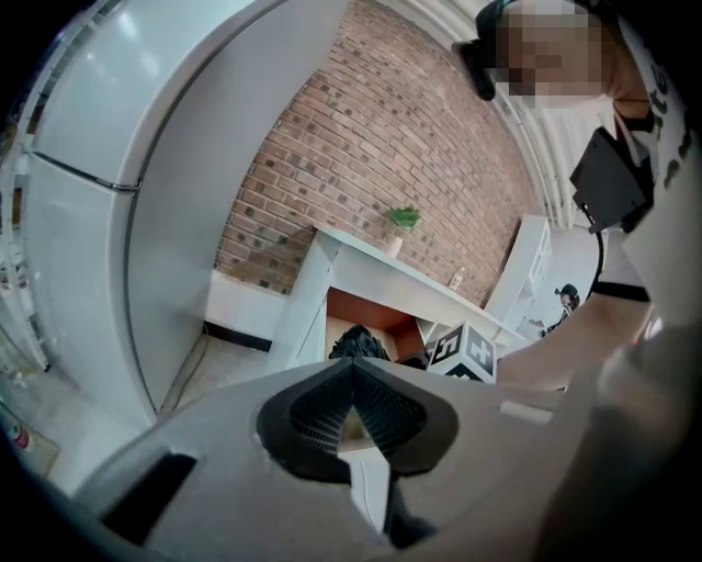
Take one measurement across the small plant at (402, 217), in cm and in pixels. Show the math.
Real span ~ 14.3 cm
Edge pixels: (389, 217), (419, 217)
Span in the image = 419 - 389 = 30 px
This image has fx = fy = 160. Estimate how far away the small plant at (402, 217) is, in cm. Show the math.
Distance = focal length * real span / span in the image = 160 * 14.3 / 30 = 76.3 cm
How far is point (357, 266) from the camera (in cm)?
28.9
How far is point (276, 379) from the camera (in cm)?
7.6
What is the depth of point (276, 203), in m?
0.678
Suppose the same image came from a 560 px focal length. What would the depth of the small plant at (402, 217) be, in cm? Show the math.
Distance = focal length * real span / span in the image = 560 * 14.3 / 30 = 266.9 cm
